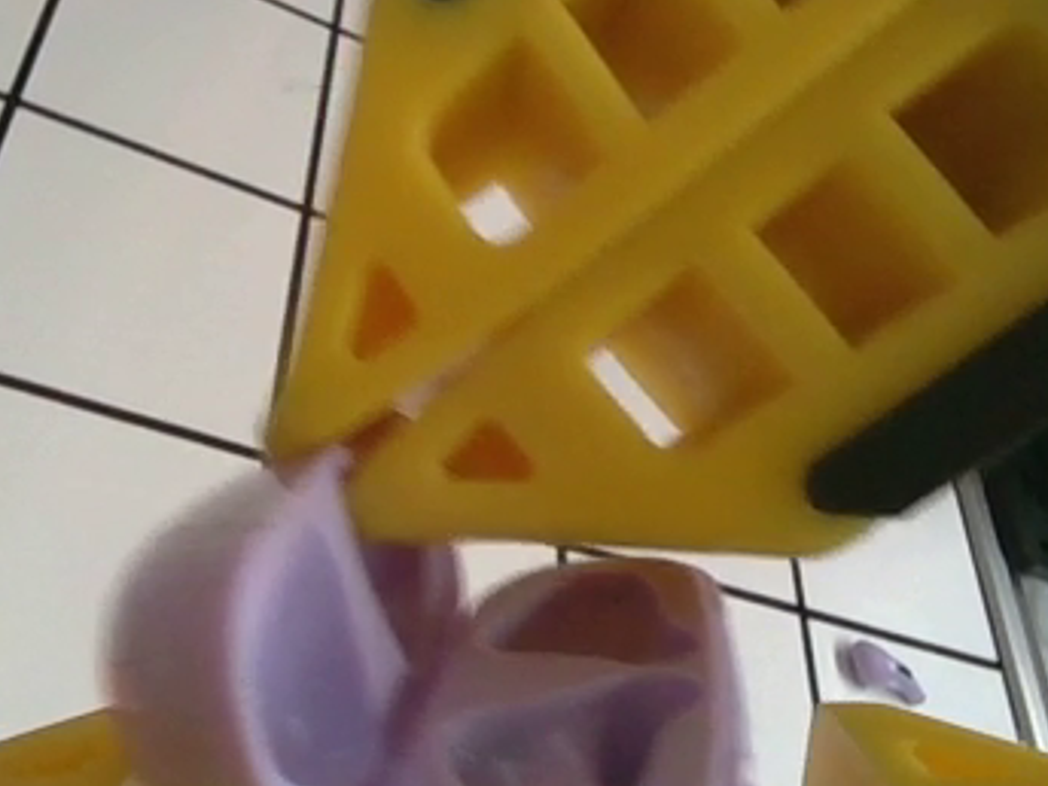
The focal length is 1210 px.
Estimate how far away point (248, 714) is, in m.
0.062
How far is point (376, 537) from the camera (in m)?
0.087
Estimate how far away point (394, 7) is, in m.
0.082
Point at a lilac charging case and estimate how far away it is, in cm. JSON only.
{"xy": [540, 747], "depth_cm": 7.8}
